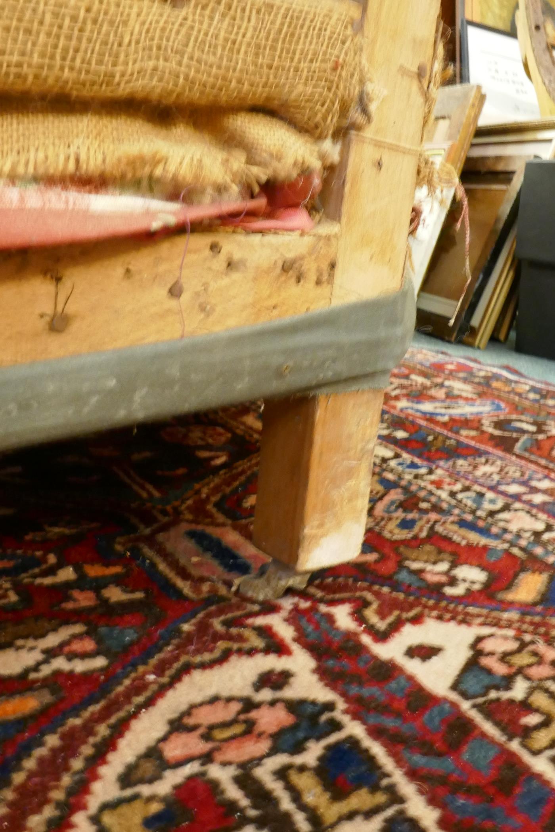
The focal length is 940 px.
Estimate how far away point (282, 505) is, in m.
0.663
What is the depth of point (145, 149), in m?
0.546
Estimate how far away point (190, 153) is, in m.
0.556
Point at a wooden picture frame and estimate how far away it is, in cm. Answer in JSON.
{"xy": [449, 152], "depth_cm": 143.2}
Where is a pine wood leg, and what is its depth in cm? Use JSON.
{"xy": [315, 477], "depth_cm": 64.8}
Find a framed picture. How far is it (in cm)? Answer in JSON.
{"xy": [483, 257], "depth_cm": 146.2}
